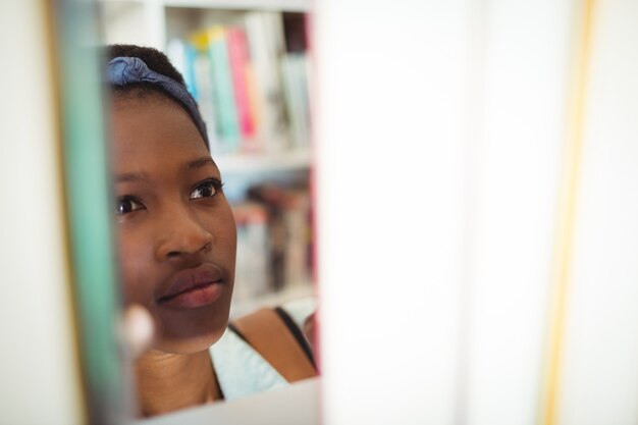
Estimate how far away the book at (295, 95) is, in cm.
66.0
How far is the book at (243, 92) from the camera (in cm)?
67.7
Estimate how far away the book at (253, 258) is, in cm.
78.0
